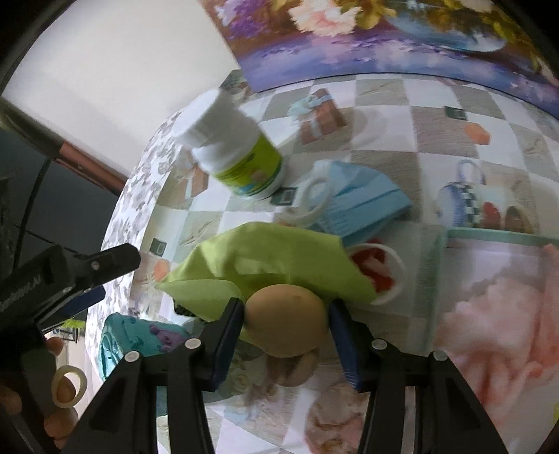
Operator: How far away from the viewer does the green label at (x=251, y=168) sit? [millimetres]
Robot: The depth is 158 mm.
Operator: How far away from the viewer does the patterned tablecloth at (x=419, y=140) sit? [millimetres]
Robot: The depth is 144 mm.
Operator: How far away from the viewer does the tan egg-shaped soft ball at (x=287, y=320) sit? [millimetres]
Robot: The depth is 109 mm.
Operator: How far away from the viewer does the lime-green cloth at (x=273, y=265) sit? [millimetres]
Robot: The depth is 123 mm.
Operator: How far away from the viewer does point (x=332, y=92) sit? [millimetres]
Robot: The depth is 208 mm.
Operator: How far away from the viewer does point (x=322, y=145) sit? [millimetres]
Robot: The depth is 188 mm.
